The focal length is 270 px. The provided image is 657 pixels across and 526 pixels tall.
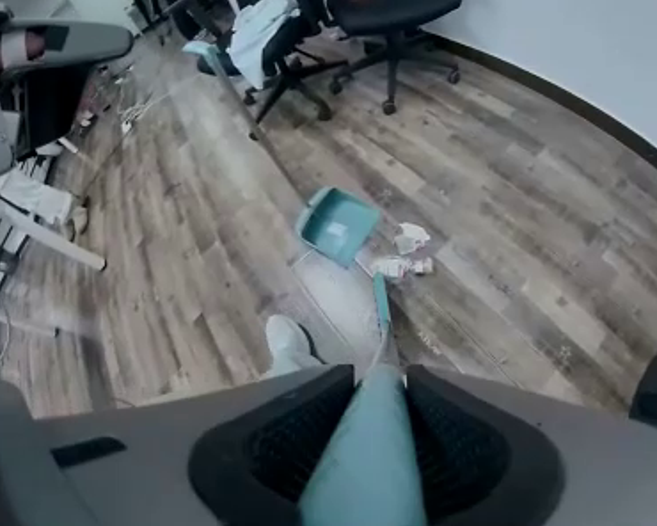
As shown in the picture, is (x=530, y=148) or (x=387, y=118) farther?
(x=387, y=118)

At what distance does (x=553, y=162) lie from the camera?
2.502 ft

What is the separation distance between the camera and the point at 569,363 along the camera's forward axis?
0.567 meters

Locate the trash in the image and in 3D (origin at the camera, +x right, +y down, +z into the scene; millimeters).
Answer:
(414, 239), at (293, -81, 877)

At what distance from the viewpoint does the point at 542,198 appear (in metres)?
0.742

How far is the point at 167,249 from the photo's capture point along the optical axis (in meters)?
1.315

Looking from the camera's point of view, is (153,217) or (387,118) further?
(153,217)

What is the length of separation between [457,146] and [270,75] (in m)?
0.973

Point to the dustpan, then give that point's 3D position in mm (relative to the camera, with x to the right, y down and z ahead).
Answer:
[338,226], at (34, -135, 992)

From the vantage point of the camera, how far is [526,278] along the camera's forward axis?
694 mm

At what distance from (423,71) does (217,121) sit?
1322mm

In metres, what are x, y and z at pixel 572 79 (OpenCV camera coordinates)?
(1.019, -0.791, 0.680)

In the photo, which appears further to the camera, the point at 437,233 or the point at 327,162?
the point at 327,162

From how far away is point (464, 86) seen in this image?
3.401 ft

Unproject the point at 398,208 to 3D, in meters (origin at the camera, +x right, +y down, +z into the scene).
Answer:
(0.254, -0.199, 0.937)

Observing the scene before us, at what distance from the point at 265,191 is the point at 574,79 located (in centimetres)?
149.2

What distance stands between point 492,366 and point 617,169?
95.6 centimetres

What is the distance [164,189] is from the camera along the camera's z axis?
5.025ft

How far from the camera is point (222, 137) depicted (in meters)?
1.499
